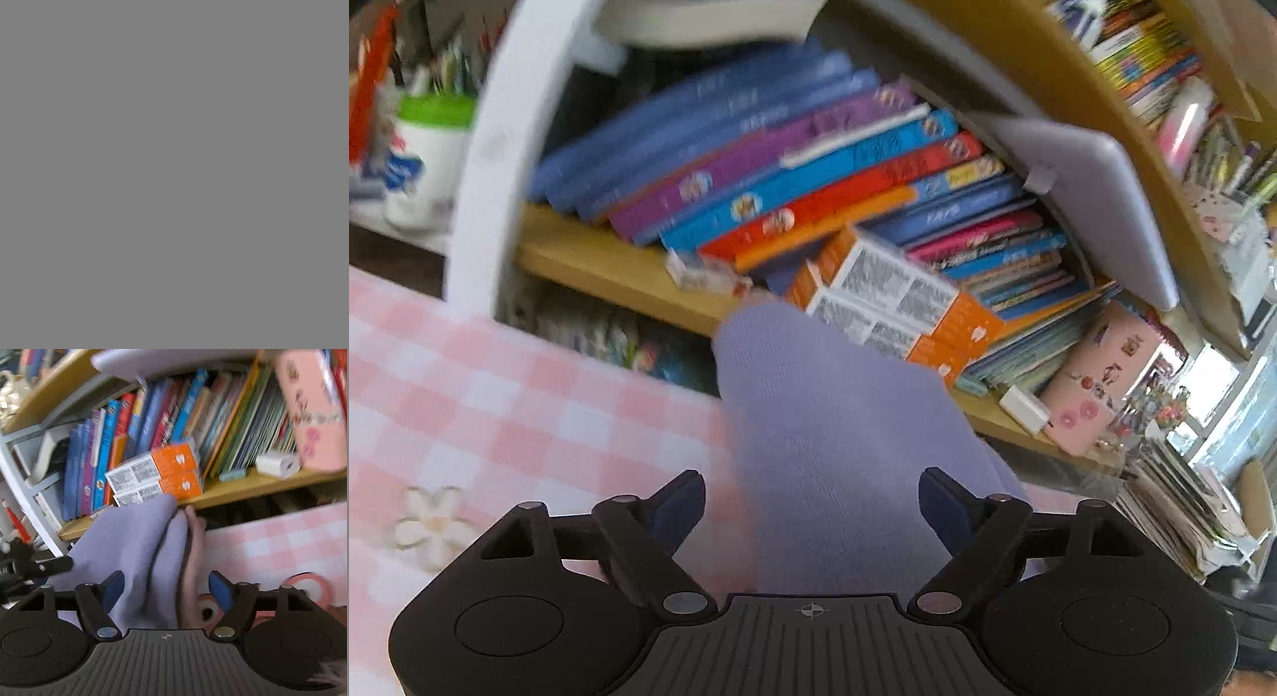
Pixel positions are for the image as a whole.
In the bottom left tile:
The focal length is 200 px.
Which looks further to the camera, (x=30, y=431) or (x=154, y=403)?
(x=30, y=431)

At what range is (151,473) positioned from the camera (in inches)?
11.28

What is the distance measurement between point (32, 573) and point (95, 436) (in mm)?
276

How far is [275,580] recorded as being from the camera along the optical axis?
0.533 feet

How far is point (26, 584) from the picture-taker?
5.83 inches

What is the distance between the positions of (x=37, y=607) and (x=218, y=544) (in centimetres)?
21.1

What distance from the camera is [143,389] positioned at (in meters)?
0.270

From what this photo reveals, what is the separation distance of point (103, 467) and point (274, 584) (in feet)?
1.127

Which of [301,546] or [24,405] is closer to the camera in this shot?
[301,546]

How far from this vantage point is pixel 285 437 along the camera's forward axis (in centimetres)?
25.1

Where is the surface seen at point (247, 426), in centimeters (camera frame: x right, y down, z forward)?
(11.3, -14.4, 26.2)

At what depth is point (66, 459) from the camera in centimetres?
37.7

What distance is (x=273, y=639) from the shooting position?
4.9 cm

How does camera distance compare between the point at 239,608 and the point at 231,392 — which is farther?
the point at 231,392

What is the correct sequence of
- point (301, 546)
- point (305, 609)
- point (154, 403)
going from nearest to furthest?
point (305, 609) < point (301, 546) < point (154, 403)

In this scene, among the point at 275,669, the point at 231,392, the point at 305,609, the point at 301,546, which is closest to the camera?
the point at 275,669

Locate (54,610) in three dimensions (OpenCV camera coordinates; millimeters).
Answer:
(-45, 33, 60)

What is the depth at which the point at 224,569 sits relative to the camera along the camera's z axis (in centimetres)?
20.3

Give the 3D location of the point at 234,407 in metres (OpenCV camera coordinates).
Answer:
(0.091, -0.169, 0.250)

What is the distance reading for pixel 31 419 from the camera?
32.1cm

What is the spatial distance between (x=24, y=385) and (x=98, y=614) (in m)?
0.455

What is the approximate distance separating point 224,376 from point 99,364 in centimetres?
18.3

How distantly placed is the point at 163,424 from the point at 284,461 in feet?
0.624
